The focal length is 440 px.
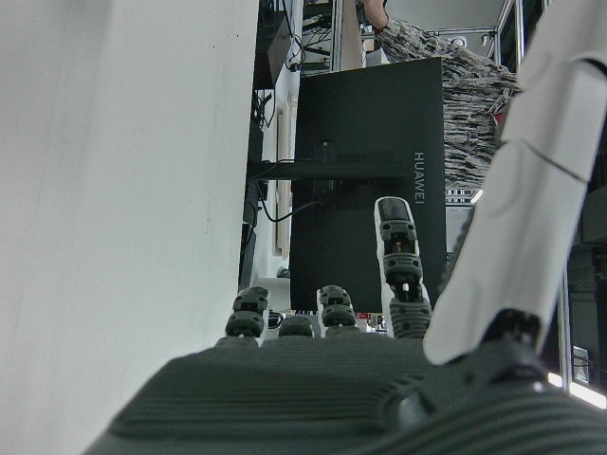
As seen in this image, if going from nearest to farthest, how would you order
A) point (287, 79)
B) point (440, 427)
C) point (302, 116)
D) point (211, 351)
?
point (440, 427), point (211, 351), point (302, 116), point (287, 79)

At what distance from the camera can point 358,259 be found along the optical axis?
87.2cm

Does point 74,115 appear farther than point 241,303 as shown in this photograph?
Yes

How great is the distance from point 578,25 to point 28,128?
0.31m

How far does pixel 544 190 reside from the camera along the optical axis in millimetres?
79

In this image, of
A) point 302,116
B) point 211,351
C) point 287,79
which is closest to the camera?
point 211,351

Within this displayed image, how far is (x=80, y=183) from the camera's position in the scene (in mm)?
336

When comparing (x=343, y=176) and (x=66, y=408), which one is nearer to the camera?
(x=66, y=408)

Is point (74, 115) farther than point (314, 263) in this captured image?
No

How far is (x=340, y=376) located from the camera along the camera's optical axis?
0.08m

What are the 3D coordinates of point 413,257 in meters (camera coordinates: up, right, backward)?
(-0.013, 0.051, -0.206)

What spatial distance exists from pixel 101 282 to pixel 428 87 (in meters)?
0.75

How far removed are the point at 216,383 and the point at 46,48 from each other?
30.8 cm

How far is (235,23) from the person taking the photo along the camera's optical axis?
64.4cm

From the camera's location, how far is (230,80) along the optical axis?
0.63 m

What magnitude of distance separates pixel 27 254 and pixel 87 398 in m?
0.13

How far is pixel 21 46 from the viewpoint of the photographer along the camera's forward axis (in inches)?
11.00

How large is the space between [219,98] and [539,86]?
558 mm

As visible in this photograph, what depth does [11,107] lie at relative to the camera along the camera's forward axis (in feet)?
0.90

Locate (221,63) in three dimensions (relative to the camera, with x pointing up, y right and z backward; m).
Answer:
(0.228, -0.113, -0.597)

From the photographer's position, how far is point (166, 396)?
0.09m

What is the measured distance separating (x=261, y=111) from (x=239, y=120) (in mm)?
353

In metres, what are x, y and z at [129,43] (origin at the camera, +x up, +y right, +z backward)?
(0.168, -0.157, -0.393)
